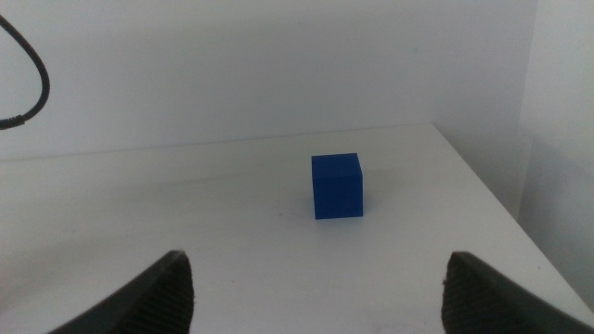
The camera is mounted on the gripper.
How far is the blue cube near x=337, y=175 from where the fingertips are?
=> 311 millimeters.
